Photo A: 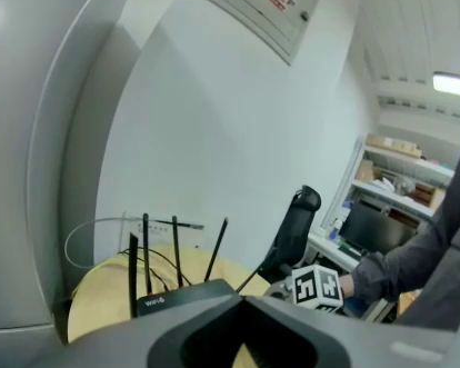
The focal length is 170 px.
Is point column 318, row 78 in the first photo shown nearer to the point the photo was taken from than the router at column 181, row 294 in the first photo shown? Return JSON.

{"result": false}

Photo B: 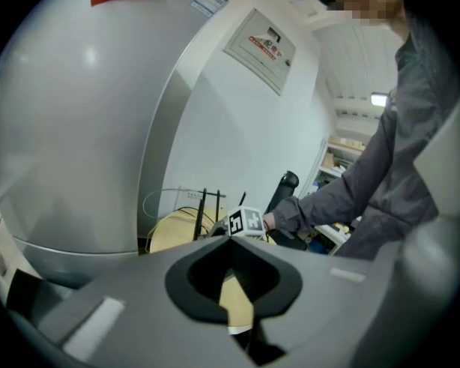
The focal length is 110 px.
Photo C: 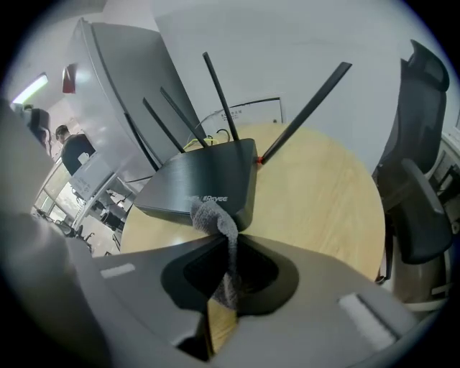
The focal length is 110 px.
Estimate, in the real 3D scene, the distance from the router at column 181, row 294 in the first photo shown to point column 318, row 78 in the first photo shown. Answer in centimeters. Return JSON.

{"result_cm": 110.4}

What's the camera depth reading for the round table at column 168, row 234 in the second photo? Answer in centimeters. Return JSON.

{"result_cm": 37.3}

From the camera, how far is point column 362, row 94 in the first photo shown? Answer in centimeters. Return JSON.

{"result_cm": 137.4}

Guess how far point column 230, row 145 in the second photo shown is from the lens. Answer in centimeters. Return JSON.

{"result_cm": 64.1}

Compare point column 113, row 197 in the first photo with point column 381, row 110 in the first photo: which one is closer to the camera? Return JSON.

{"result": "point column 113, row 197 in the first photo"}

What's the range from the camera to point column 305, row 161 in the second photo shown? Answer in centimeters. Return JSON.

{"result_cm": 129.8}

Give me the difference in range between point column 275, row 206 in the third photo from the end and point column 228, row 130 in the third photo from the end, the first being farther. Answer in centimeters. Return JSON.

{"result_cm": 22.2}

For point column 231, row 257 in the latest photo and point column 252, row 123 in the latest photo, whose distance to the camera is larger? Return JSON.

{"result": "point column 252, row 123 in the latest photo"}

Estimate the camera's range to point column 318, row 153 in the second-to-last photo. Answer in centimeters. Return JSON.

{"result_cm": 144.0}

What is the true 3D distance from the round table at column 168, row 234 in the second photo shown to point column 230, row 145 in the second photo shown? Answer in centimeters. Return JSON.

{"result_cm": 54.7}

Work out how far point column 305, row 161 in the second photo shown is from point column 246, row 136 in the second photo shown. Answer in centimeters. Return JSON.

{"result_cm": 107.9}

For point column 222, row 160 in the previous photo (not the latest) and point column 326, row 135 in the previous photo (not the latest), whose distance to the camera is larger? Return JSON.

{"result": "point column 326, row 135 in the previous photo (not the latest)"}

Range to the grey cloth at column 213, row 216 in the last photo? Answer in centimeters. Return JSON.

{"result_cm": 11.3}

